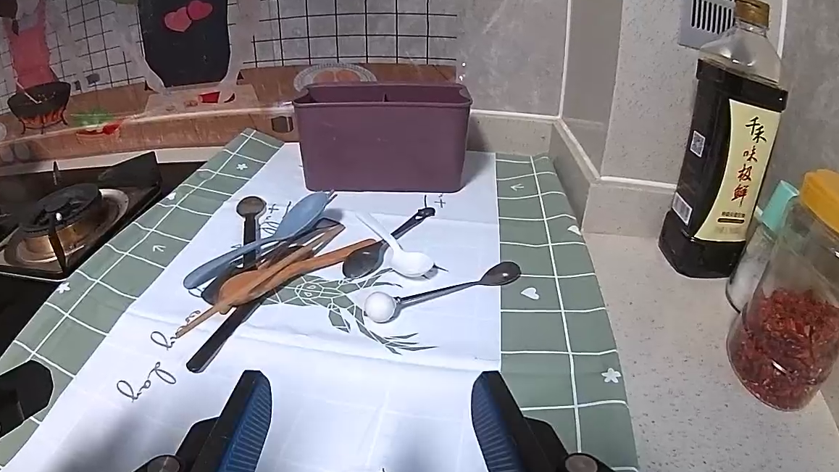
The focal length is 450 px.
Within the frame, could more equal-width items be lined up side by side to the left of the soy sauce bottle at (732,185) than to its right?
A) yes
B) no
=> A) yes
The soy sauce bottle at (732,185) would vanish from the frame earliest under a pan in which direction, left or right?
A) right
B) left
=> B) left
